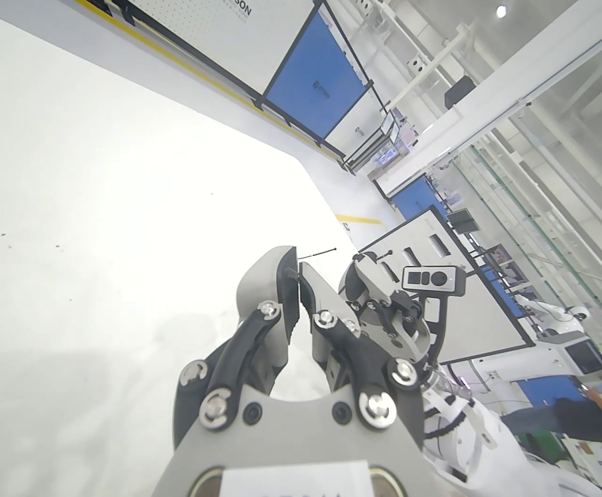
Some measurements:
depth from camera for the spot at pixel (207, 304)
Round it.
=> 10 inches
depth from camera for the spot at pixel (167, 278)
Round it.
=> 9 inches
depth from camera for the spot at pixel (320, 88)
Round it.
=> 93 inches
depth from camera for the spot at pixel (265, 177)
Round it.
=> 19 inches
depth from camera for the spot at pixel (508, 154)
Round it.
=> 128 inches
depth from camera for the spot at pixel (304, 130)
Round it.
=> 112 inches
